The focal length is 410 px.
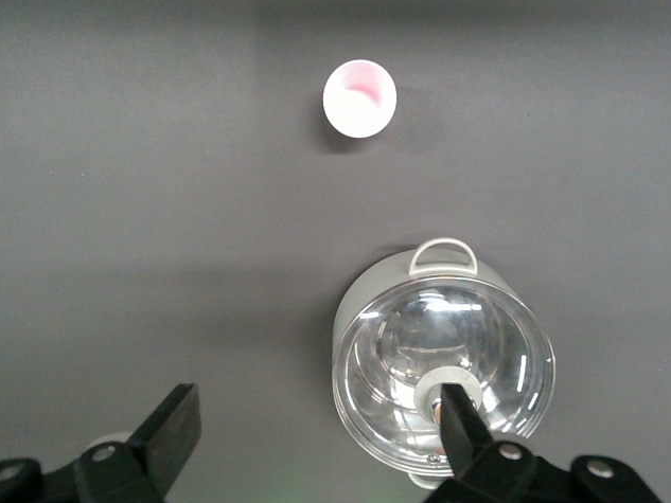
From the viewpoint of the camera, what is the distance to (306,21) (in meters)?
0.489

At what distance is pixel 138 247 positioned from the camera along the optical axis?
0.557 meters

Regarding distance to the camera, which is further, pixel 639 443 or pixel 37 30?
pixel 639 443

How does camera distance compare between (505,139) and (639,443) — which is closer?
(505,139)

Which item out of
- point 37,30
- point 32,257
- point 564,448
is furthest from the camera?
point 564,448

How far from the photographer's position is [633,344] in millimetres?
564

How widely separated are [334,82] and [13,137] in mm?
424

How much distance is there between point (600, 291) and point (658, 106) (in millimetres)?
242

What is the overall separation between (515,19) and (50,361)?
0.778 meters

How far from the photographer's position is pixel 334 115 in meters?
0.462

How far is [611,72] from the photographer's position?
19.24 inches

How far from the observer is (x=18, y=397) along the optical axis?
2.019 ft

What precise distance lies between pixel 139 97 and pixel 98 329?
328 millimetres

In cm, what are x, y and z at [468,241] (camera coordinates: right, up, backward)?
(17.6, 1.3, -54.2)

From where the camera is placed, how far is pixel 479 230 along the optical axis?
1.763ft

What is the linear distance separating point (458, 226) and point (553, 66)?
0.222 meters

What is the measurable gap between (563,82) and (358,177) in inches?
10.77

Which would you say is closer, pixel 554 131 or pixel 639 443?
pixel 554 131

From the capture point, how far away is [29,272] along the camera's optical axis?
57.1 cm

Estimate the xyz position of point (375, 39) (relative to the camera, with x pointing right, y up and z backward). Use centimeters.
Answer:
(4.9, 25.5, -49.1)

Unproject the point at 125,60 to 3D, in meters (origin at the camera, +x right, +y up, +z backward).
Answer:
(-0.258, 0.235, -0.504)

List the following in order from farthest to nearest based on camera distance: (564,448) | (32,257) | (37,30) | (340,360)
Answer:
(564,448) > (32,257) > (37,30) > (340,360)

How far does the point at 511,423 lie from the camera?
1.590ft
